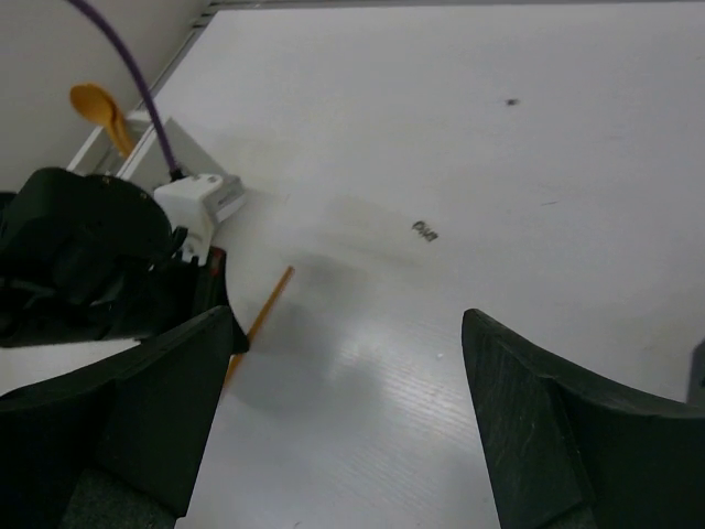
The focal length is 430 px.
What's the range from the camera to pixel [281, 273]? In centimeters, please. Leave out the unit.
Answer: 45.7
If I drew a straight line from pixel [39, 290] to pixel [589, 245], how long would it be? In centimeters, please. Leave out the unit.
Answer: 38.5
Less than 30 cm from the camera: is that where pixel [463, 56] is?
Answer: no
